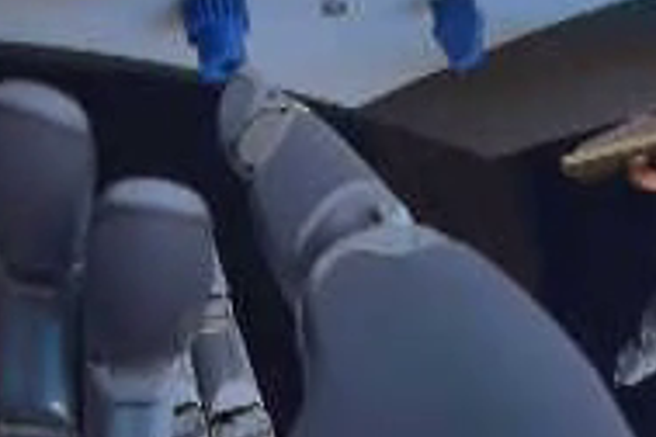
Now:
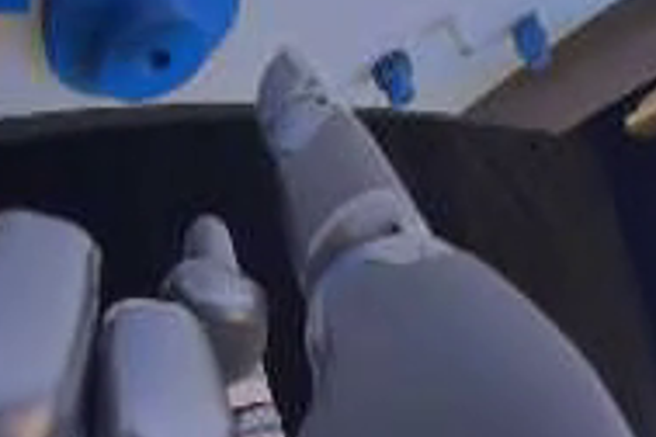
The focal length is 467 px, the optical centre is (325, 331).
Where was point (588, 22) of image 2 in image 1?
[543, 30]
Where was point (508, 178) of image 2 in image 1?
[430, 188]
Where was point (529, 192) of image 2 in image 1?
[450, 207]
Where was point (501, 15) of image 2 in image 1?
out of view
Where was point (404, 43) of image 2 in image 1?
out of view
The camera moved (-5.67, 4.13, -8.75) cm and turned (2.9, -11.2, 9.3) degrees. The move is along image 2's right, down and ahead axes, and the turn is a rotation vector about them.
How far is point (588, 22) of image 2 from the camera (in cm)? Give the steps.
In image 1: (543, 30)
Lens distortion: too large to triangulate
Estimated depth ≈ 28.8 cm
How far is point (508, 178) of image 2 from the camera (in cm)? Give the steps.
In image 1: (430, 188)
Lens distortion: too large to triangulate
Estimated depth ≈ 123.6 cm
